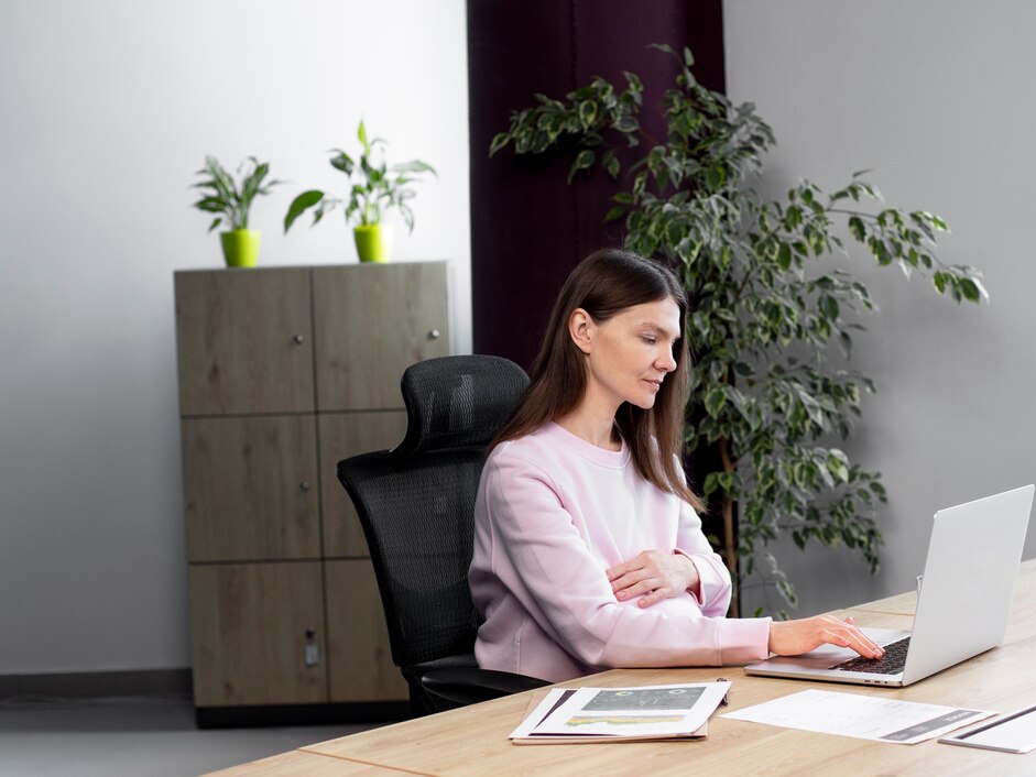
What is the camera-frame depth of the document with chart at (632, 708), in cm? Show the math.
Opposite edges: (524, 717), (720, 706)
True size across the view ≈ 26.8 cm
Size in the image = √((720 - 524)² + (717 - 706)²) = 196 px
Focal length ≈ 2170 px
Depth = focal length · true size / size in the image = 2170 · 26.8 / 196 = 296.7 cm
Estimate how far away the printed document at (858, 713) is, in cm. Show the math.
Opposite edges: (721, 717), (992, 713)
True size across the view ≈ 36.4 cm
Size in the image = √((992 - 721)² + (717 - 713)²) = 271 px
Depth = focal length · true size / size in the image = 2170 · 36.4 / 271 = 291.5 cm
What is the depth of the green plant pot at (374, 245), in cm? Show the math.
Opposite edges: (373, 223), (373, 263)
True size across the view ≈ 12.0 cm
Size in the image = 263 - 223 = 40 px
Depth = focal length · true size / size in the image = 2170 · 12.0 / 40 = 651.0 cm
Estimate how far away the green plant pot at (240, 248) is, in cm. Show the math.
Opposite edges: (220, 245), (260, 245)
True size across the view ≈ 11.9 cm
Size in the image = 260 - 220 = 40 px
Depth = focal length · true size / size in the image = 2170 · 11.9 / 40 = 645.6 cm
